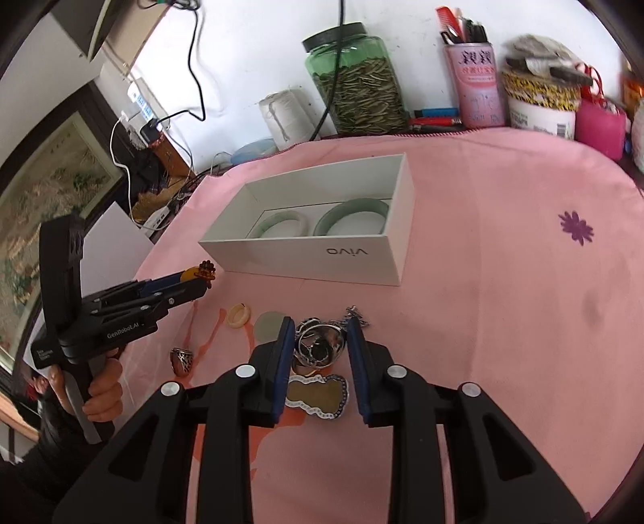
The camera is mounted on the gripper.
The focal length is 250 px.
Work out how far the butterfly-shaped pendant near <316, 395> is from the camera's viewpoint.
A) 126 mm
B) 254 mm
A) 126 mm
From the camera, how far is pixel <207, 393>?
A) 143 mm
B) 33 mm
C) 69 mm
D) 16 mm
C) 69 mm
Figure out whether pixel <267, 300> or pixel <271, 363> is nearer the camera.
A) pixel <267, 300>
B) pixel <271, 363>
B) pixel <271, 363>
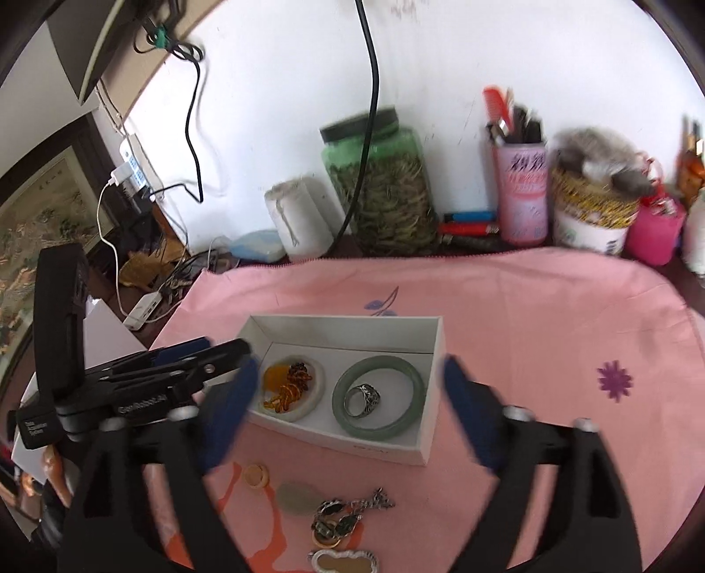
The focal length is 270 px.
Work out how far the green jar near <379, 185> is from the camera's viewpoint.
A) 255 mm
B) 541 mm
A) 255 mm
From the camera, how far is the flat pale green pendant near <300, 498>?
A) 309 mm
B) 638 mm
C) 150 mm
C) 150 mm
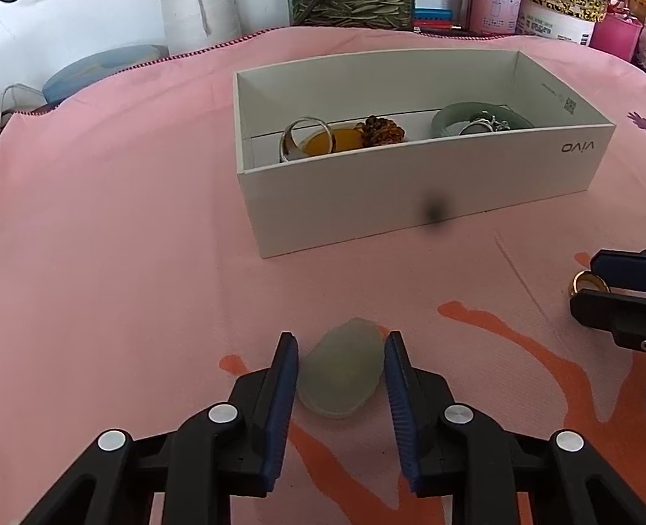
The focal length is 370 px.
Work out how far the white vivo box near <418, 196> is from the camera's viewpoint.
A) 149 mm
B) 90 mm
A) 149 mm
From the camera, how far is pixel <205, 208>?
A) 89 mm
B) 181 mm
B) 181 mm
